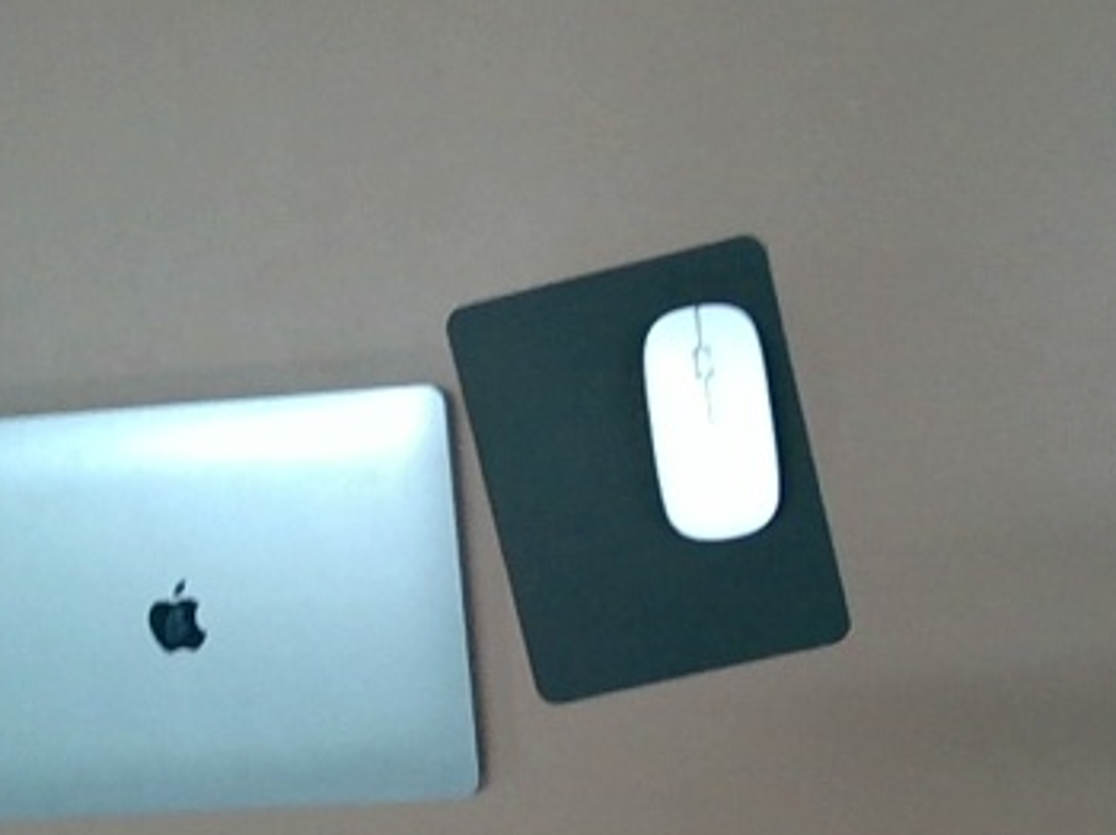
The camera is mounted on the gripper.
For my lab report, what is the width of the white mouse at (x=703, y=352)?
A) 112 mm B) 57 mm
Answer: B)
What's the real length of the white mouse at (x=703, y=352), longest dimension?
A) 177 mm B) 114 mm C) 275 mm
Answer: B)
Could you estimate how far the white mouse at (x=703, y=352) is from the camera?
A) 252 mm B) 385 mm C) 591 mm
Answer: C)
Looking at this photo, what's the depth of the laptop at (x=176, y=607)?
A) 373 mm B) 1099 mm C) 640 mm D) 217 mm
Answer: C)
